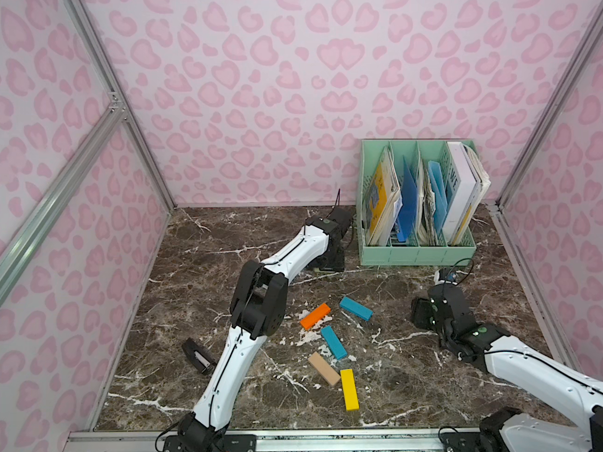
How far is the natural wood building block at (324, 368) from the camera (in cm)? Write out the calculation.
Edges: (311, 355), (338, 382)
Physical size ~ 9.3 cm
Size in pixels = sqrt((338 - 311)**2 + (382 - 355)**2) = 38 px
Focal length ~ 350 px
Depth = focal length * physical size / size in pixels = 350 * 9.3 / 38 = 85.7 cm
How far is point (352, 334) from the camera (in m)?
0.93
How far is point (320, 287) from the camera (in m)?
1.02
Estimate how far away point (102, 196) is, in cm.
91.4
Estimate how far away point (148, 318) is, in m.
0.97
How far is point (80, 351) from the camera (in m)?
0.83
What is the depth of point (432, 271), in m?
1.05
